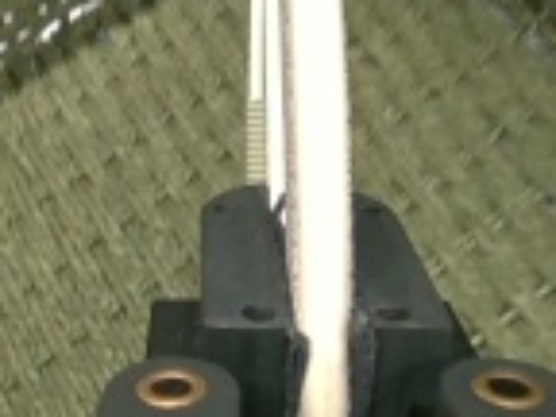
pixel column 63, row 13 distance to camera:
12.3 inches
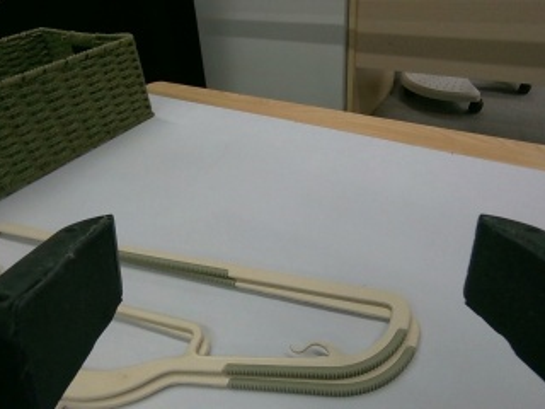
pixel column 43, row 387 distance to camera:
2.4 inches
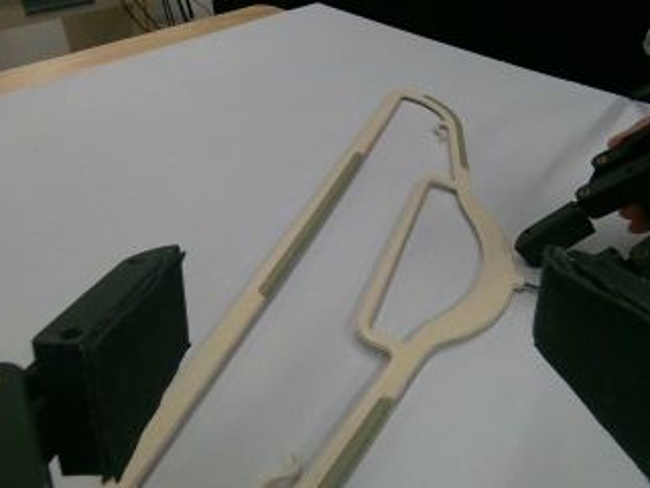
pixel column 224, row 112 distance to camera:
14.4 inches
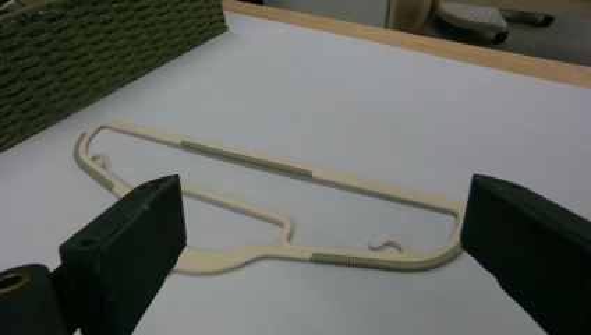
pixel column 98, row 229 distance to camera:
2.4 inches
